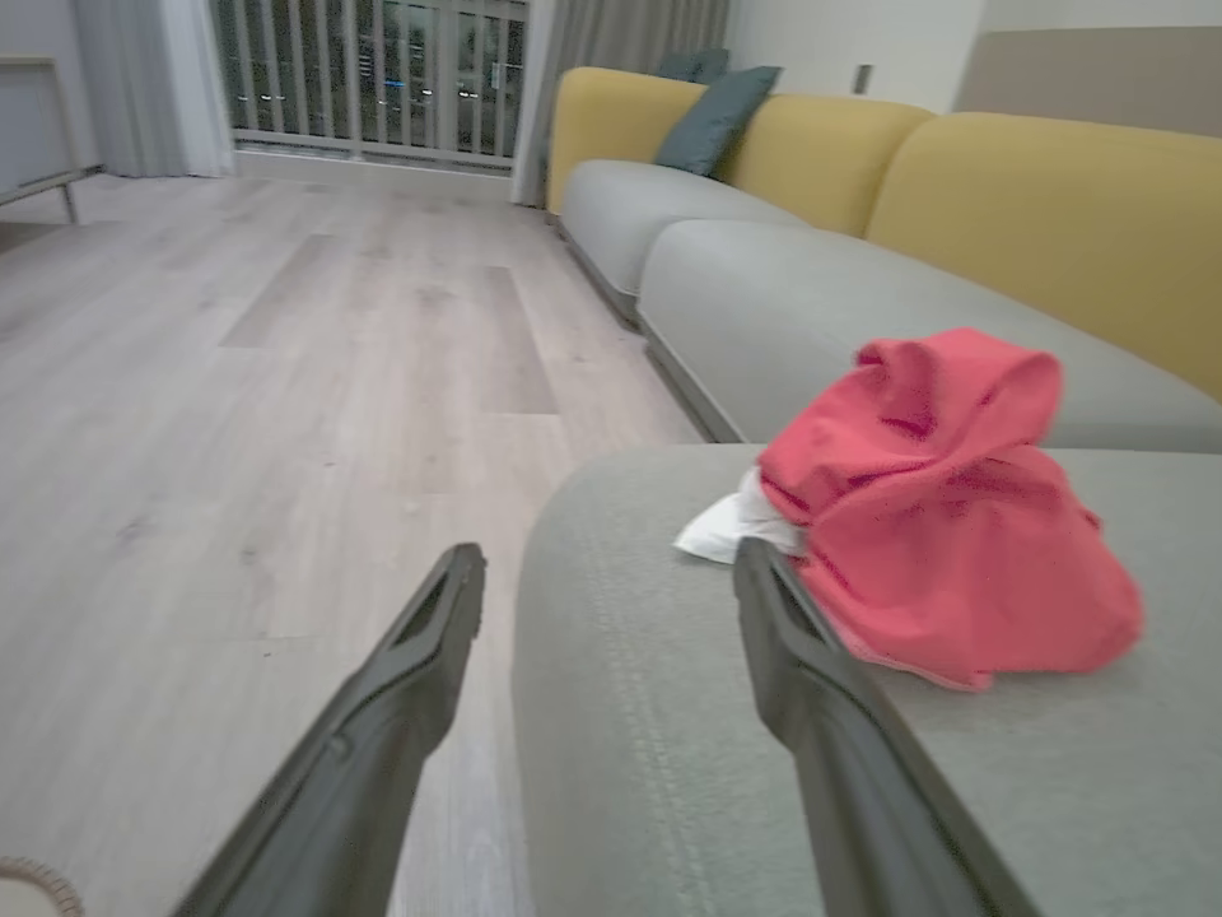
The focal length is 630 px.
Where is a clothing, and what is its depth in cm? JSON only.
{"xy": [969, 583], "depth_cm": 26.8}
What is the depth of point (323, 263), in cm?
212.5
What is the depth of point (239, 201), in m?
2.819
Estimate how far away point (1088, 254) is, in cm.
112.2
